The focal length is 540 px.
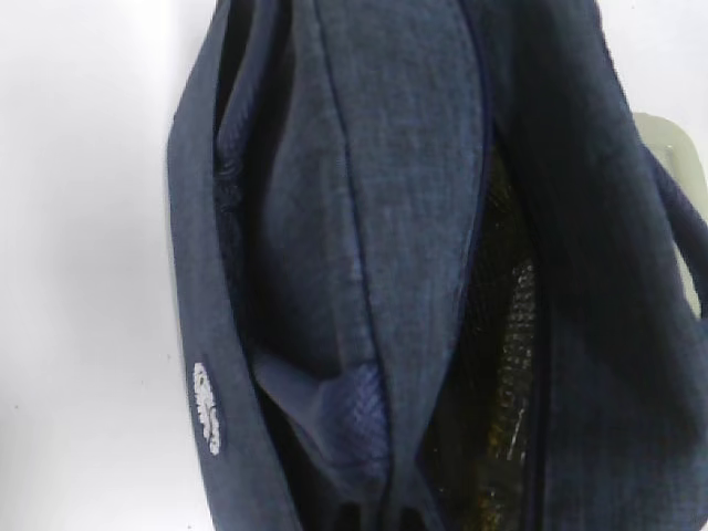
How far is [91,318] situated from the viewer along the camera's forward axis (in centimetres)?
30.8

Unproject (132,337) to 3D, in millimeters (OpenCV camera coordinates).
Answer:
(-128, 49, 310)

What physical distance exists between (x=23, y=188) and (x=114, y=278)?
0.234 ft

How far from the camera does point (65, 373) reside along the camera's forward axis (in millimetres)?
303

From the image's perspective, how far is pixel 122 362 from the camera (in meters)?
0.308

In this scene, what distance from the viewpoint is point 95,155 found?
31.7cm

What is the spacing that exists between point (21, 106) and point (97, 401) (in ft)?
0.569

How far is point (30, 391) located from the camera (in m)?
0.300

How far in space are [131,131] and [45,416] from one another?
0.167 m

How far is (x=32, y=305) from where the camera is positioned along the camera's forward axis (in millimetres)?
305

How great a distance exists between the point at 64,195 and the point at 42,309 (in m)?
0.065

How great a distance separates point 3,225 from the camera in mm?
307

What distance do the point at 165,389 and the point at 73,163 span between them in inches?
5.53

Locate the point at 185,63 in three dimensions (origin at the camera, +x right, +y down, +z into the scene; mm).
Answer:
(-104, -113, 330)

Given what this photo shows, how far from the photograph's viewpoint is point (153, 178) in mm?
320

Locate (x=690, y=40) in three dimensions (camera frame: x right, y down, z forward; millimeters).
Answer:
(239, -151, 392)

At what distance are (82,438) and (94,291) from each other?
8.1cm

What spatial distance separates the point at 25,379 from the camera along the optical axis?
0.986 ft
